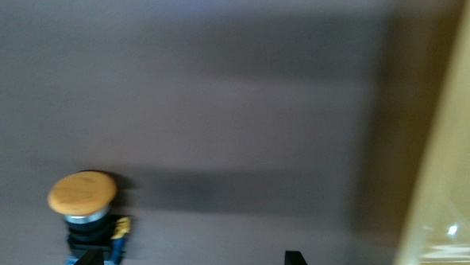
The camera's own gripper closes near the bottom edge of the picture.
Query: lateral offset of the yellow-capped button at (81, 193) from the gripper fingers?
Result: left by 7.2 cm
Query: up/down in my cam frame to face the yellow-capped button at (81, 193)
Result: up
Query: Would the yellow-capped button at (81, 193) remain out ahead of the end effector after it moves 4 cm forward? True or false?
Result: false
